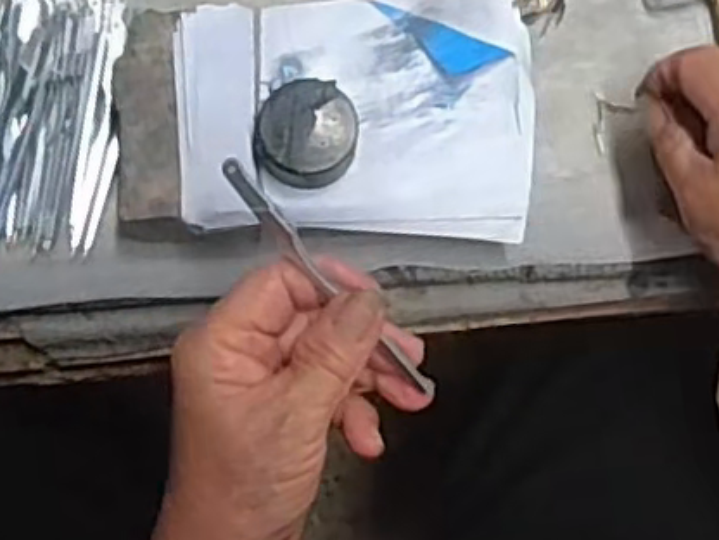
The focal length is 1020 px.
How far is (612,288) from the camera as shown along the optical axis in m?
0.443

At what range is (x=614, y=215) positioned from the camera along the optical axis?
1.459ft

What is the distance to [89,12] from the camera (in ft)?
1.455

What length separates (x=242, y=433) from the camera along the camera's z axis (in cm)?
31.7

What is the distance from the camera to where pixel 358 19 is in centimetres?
41.6

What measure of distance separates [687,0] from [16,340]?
33.3cm

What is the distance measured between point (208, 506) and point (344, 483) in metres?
0.627

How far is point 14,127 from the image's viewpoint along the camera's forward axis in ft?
1.414

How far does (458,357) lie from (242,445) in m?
0.262

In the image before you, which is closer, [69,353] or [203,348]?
[203,348]

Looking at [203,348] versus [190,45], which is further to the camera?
[190,45]

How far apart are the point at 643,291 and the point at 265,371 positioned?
190 millimetres

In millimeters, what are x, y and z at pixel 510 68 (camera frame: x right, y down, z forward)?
(60, -80, 408)

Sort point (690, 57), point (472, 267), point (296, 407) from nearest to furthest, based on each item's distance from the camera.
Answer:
1. point (296, 407)
2. point (690, 57)
3. point (472, 267)

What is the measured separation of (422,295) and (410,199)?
0.167 ft

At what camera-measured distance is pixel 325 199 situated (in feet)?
1.305

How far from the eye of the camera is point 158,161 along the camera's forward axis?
15.80 inches

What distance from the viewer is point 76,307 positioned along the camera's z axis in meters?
0.423

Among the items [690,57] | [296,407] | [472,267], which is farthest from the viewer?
[472,267]

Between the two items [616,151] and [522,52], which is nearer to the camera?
[522,52]

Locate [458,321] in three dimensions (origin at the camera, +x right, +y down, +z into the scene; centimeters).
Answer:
(4.4, 2.3, 45.2)

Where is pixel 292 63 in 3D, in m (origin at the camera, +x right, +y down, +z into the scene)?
(-0.027, -0.083, 0.411)

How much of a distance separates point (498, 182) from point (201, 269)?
129 millimetres
